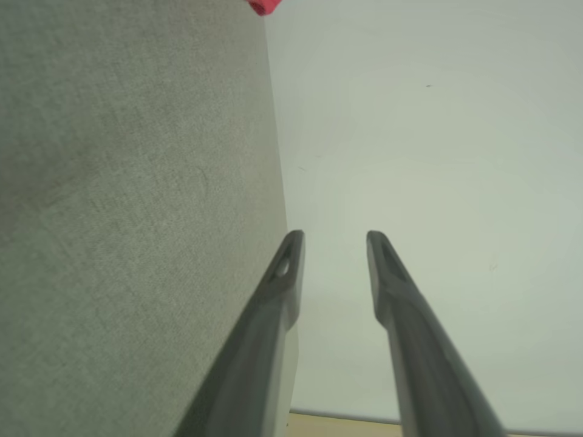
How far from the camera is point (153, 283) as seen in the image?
0.577 ft

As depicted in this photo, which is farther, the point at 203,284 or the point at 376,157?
the point at 376,157

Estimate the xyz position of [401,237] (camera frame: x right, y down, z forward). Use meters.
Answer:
(0.273, 0.046, 0.716)

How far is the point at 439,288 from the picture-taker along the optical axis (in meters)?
0.785

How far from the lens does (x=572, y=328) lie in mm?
771

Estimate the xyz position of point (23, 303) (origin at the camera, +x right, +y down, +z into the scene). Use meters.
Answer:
(-0.098, 0.031, 0.115)

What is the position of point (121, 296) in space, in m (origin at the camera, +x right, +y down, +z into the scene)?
(-0.084, 0.039, 0.157)

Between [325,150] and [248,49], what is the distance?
369 mm

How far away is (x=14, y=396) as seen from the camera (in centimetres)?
11.5

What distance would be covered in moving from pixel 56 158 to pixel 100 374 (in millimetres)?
103

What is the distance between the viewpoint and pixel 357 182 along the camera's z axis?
65.3cm

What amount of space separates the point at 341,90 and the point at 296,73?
0.089m

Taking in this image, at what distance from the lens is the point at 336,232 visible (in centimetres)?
74.9

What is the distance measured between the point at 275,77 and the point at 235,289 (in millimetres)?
430

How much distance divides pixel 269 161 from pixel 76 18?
0.264m

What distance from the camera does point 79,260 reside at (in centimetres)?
13.3

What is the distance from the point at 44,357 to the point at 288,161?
567 millimetres

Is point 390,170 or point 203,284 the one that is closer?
point 203,284

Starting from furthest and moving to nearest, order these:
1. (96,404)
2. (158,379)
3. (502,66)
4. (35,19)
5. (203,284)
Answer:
(502,66)
(203,284)
(158,379)
(96,404)
(35,19)

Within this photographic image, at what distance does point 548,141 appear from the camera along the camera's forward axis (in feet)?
1.691

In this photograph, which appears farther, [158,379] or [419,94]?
[419,94]

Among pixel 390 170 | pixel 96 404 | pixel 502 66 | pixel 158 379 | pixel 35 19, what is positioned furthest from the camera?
pixel 390 170

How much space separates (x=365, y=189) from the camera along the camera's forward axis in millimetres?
659
